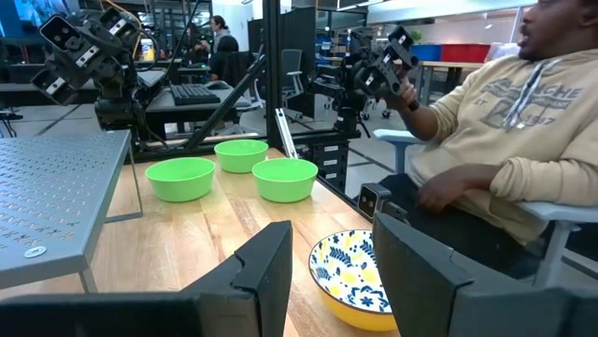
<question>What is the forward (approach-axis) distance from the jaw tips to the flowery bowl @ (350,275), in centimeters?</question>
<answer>18.0</answer>
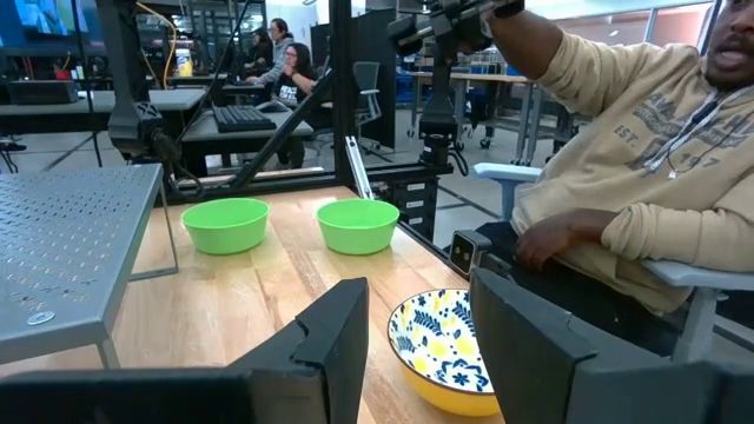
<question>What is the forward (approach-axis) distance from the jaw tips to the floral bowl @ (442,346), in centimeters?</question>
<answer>18.0</answer>
